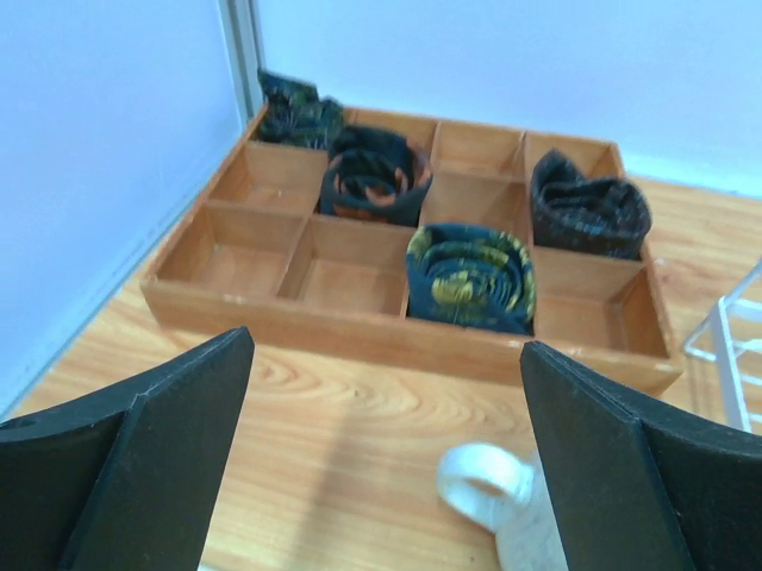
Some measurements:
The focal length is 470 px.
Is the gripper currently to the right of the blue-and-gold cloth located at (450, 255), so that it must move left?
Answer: no
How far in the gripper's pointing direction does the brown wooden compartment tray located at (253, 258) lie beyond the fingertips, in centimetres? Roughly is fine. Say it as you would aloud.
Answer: eighteen centimetres
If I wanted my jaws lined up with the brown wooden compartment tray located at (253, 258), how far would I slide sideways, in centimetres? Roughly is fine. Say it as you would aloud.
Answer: eleven centimetres to the left
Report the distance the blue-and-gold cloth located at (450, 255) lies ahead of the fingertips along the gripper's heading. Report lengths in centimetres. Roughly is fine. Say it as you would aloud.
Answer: fifteen centimetres
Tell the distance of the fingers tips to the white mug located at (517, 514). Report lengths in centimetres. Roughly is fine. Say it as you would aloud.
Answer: twelve centimetres
